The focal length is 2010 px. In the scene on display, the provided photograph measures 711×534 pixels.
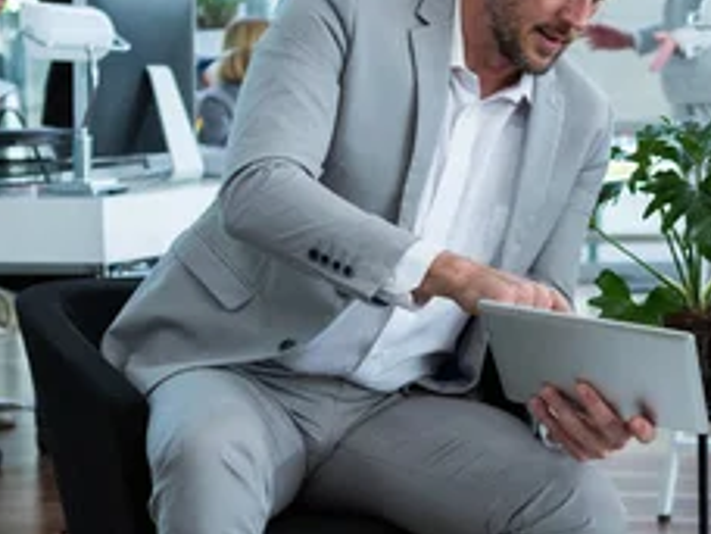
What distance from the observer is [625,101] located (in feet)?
31.0

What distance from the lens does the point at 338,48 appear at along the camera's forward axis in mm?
2632

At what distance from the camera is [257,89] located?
2.61 meters

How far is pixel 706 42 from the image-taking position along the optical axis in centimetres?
707

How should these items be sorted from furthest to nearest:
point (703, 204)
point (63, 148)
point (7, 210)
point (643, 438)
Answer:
point (63, 148), point (7, 210), point (703, 204), point (643, 438)

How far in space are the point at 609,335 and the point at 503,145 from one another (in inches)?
24.7

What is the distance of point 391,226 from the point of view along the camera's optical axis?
2440 millimetres

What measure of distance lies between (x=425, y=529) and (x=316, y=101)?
22.1 inches

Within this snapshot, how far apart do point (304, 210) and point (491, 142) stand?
0.37 metres

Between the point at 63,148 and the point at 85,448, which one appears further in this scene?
the point at 63,148

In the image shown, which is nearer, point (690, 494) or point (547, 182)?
point (547, 182)

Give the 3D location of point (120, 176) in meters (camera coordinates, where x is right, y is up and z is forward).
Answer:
(-0.56, 0.21, 4.85)

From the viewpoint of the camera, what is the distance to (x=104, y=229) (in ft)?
13.9

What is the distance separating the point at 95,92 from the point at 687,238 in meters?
1.94

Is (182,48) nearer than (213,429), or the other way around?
(213,429)

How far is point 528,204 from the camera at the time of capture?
2655 millimetres

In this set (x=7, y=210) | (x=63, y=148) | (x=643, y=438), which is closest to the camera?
(x=643, y=438)

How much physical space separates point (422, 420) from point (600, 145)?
0.48 meters

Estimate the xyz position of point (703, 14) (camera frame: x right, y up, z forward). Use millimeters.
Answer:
(958, 699, 5493)

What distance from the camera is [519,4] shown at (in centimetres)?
257

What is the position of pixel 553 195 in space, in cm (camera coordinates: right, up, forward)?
(27, 10, 269)

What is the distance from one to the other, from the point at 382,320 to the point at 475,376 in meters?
0.16

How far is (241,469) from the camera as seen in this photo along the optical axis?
2.38m
